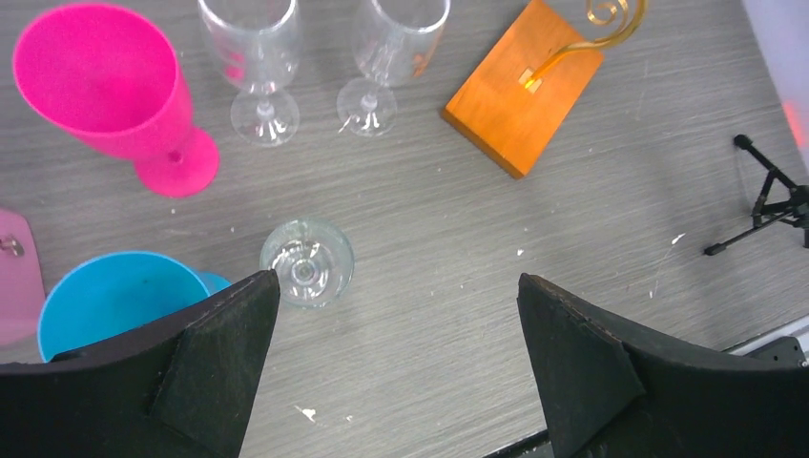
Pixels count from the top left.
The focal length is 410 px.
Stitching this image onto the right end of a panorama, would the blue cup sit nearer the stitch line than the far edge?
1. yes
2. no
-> 1.
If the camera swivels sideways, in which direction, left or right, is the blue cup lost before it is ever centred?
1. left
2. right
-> 2.
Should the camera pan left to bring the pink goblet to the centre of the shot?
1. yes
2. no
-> 1.
